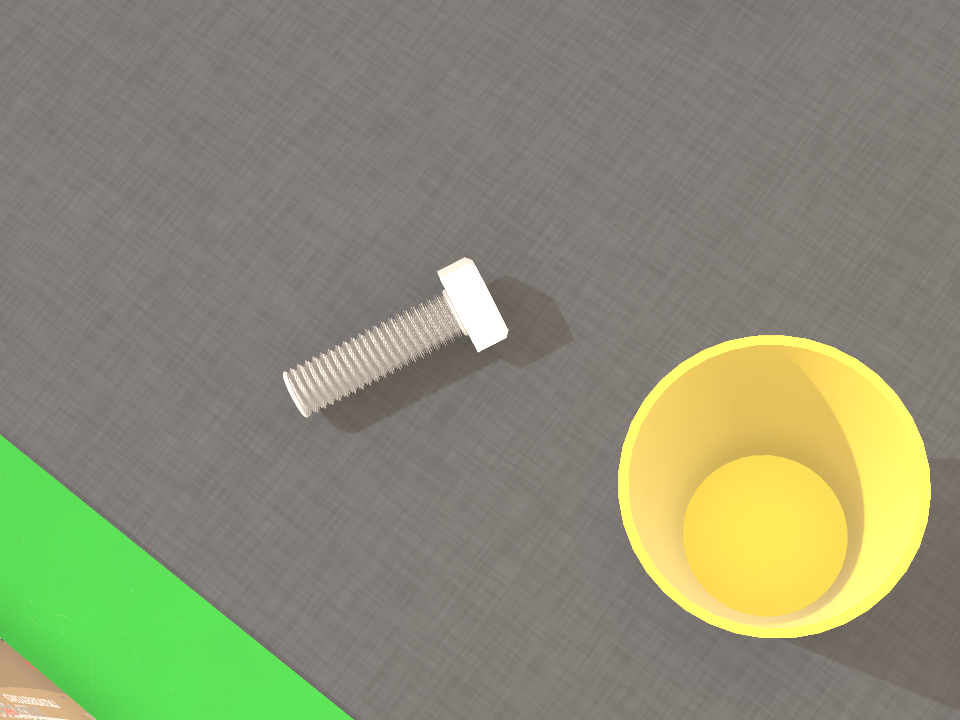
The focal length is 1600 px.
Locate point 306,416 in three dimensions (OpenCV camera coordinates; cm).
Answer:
(-6.5, 2.1, 59.8)

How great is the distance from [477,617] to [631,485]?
12.2cm

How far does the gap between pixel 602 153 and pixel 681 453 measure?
0.465 ft

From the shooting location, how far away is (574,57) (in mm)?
637

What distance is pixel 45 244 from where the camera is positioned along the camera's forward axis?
25.59 inches

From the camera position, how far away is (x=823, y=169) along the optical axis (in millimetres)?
609

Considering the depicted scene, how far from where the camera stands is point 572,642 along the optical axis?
57.7 cm

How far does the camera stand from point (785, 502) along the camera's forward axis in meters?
0.57

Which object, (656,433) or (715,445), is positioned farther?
(715,445)

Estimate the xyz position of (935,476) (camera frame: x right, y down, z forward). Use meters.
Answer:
(0.164, 0.042, 0.573)

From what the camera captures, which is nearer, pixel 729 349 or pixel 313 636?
pixel 729 349

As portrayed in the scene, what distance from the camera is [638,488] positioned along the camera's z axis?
49.9 cm

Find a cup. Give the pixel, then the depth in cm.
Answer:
(774, 486), 57.7 cm

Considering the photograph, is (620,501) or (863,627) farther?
(863,627)

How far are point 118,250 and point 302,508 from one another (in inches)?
5.25

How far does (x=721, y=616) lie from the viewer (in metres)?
0.47

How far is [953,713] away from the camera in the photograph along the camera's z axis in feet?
1.81

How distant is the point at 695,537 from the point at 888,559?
0.337 feet
